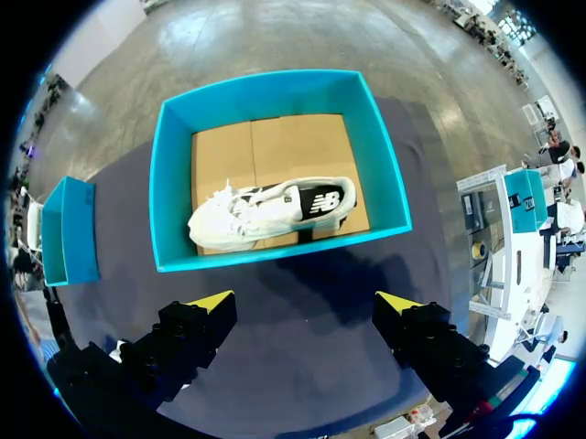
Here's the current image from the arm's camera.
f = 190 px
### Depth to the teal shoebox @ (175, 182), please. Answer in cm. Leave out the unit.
28.5

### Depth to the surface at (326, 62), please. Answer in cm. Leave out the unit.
119.1

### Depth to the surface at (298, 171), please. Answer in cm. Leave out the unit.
37.7

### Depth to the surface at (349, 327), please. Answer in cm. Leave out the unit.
36.3

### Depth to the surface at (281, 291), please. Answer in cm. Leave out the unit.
35.6

